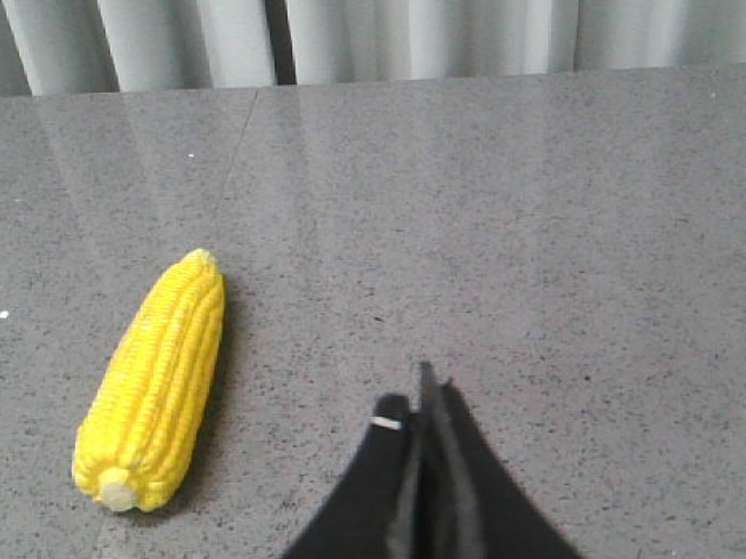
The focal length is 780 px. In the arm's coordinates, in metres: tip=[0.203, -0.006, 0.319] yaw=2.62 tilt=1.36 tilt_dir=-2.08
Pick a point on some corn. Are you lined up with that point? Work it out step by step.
Corn: pixel (138, 430)
Going straight down, the gripper lands: below the image
Error right in the image: about -0.134 m
Error up in the image: about 0.164 m
Image right, in the arm's axes = (cos(yaw), sin(yaw)) = (cos(2.62), sin(2.62)) = (-0.867, 0.498)
Image up, in the arm's axes = (-sin(yaw), cos(yaw)) = (-0.498, -0.867)
Move = error right * image right + error up * image up = -0.134 * (-0.867, 0.498) + 0.164 * (-0.498, -0.867) = (0.035, -0.209) m
Target = tip + move = (0.203, -0.006) + (0.035, -0.209) = (0.238, -0.215) m
Length of the move = sqrt(0.035^2 + (-0.209)^2) = 0.212 m
Lined up (within 0.02 m)? 0.212 >= 0.02, so no
